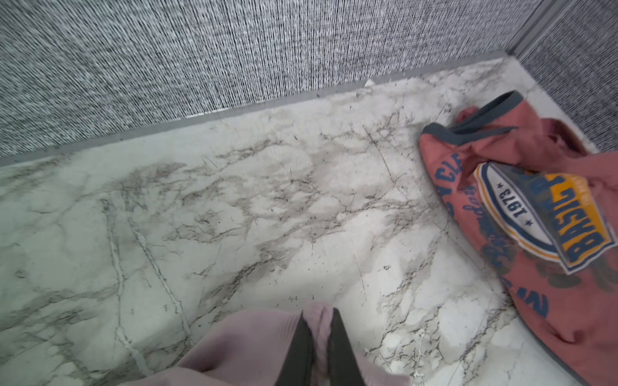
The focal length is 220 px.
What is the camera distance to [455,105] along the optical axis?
1.288 ft

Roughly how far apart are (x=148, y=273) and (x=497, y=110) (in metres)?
0.507

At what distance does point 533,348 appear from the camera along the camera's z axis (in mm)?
252

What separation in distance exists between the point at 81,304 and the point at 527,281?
0.489m

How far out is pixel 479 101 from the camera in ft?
1.321

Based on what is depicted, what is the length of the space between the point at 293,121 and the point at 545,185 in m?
0.327

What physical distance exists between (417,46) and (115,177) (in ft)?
1.762

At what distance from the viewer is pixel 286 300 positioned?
0.825 ft

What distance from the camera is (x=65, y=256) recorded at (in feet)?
0.821

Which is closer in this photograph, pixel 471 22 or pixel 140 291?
pixel 140 291

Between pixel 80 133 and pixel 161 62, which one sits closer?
pixel 161 62

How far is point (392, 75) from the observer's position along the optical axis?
412 millimetres

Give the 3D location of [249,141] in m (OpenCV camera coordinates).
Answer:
(-0.102, -0.081, 0.329)

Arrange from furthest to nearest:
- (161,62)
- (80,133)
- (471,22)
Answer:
1. (471,22)
2. (80,133)
3. (161,62)

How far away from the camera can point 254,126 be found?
34.0 cm

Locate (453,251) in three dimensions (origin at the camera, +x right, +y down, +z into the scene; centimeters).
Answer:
(18.2, 6.7, 28.8)

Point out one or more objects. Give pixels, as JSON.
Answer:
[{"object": "cloth", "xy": [254, 337]}]

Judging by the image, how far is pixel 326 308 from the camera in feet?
0.282
